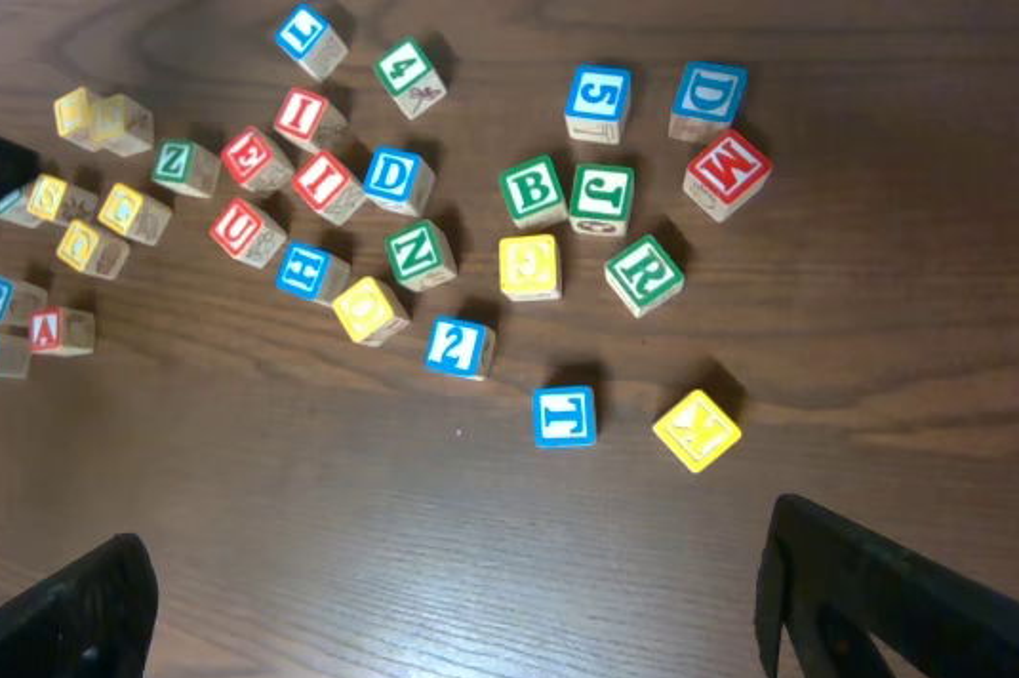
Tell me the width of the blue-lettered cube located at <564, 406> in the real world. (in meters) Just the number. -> 0.031
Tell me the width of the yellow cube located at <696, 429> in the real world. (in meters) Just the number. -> 0.030
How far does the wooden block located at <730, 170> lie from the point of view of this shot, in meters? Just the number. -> 0.310
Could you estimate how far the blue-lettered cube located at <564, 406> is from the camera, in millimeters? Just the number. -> 320
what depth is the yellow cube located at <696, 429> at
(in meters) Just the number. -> 0.301
